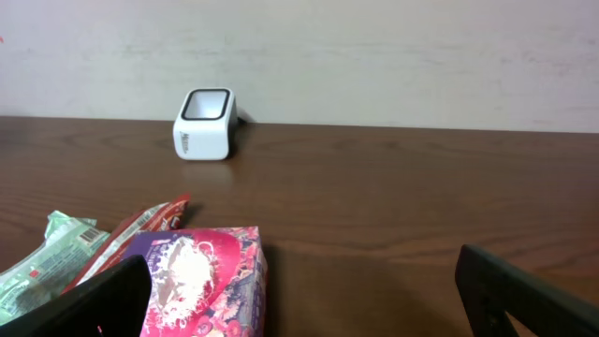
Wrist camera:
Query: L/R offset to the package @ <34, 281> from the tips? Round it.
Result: 0.22 m to the left or so.
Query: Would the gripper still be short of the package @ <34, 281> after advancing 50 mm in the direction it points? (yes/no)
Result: Yes.
